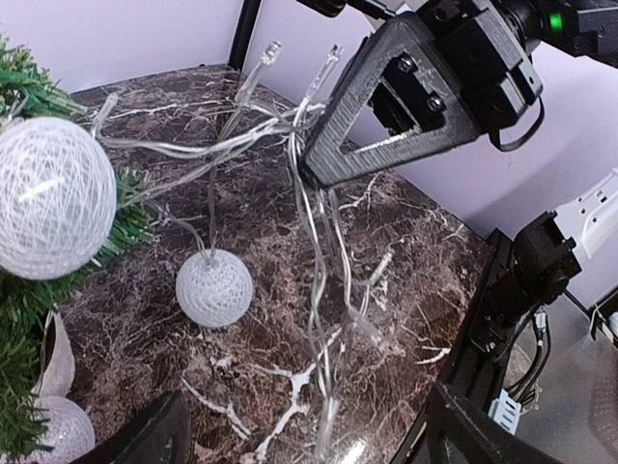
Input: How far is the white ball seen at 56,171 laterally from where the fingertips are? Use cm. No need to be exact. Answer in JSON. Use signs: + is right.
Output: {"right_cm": -6}
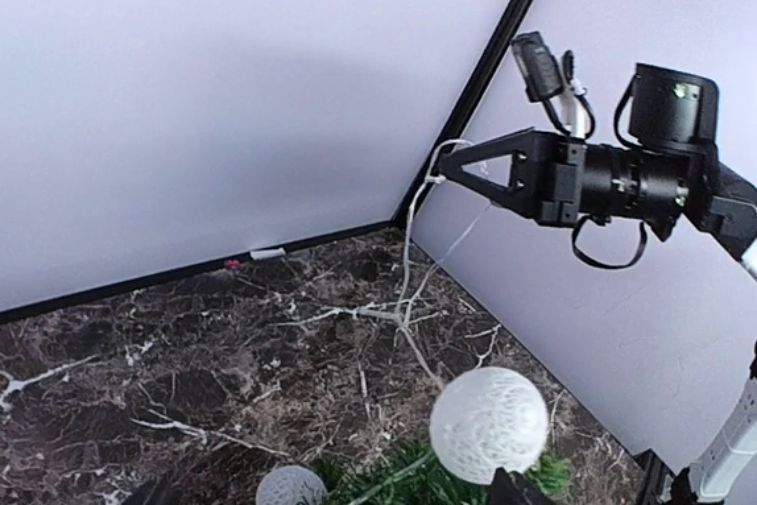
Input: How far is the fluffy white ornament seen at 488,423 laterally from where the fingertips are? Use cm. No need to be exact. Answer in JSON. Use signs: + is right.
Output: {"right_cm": 6}
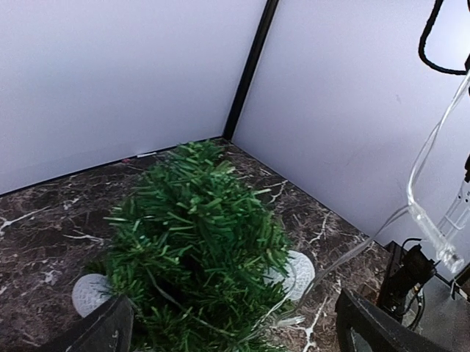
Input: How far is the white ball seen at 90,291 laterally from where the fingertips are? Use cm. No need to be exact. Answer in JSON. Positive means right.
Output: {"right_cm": -13}
